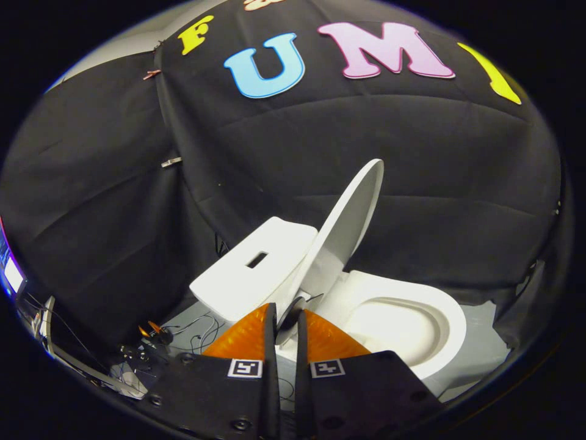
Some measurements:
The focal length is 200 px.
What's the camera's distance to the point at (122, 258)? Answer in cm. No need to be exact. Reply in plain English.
Somewhere near 67 cm.
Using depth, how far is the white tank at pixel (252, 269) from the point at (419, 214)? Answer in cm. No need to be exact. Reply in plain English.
That's roughly 53 cm.
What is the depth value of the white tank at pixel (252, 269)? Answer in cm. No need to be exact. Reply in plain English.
It's about 45 cm away.
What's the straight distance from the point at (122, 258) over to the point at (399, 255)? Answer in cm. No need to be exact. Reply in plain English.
About 120 cm, straight-line.
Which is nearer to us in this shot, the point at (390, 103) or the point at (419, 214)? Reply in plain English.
The point at (390, 103) is closer.
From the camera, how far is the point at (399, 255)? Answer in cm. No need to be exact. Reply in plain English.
The camera is 68 cm from the point at (399, 255).
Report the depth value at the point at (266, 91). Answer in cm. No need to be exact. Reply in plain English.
That's 54 cm.
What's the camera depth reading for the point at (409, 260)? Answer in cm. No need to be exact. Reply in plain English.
I'd estimate 67 cm.
